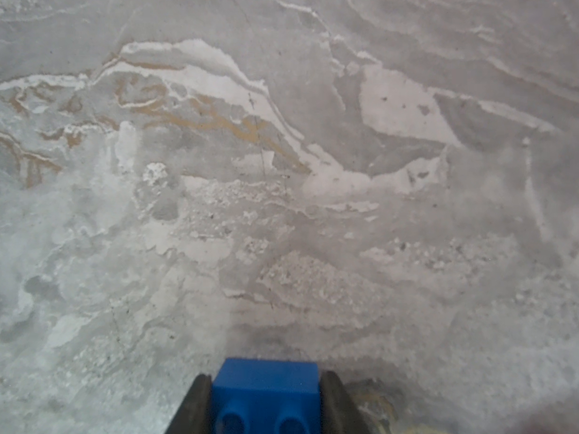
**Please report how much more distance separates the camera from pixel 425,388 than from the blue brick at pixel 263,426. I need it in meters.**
0.027 meters

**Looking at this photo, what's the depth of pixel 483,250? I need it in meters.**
0.107 meters

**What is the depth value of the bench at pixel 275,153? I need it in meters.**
0.113 meters

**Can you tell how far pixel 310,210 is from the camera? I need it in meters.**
0.111 meters

